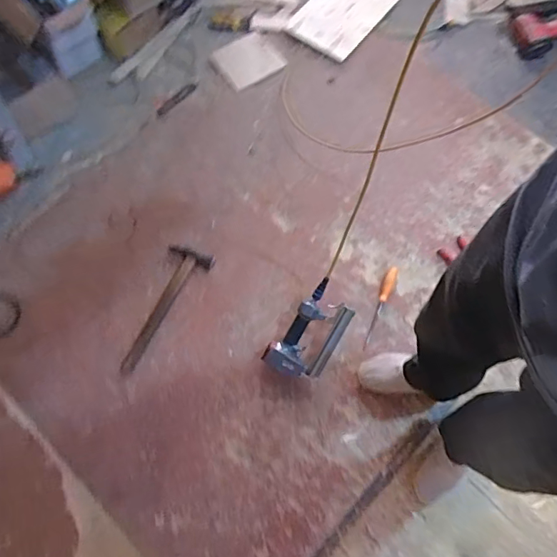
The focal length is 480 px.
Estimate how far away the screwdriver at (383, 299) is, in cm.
134.4
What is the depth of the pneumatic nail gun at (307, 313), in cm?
125.6
